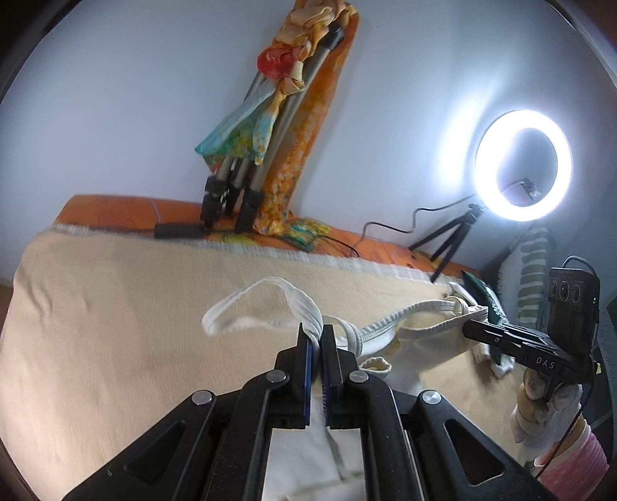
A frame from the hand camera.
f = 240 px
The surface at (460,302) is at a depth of 220 millimetres.
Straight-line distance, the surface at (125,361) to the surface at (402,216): 504 millimetres.
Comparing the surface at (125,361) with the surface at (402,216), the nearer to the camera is the surface at (125,361).
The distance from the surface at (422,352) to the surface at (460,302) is 82 millimetres.
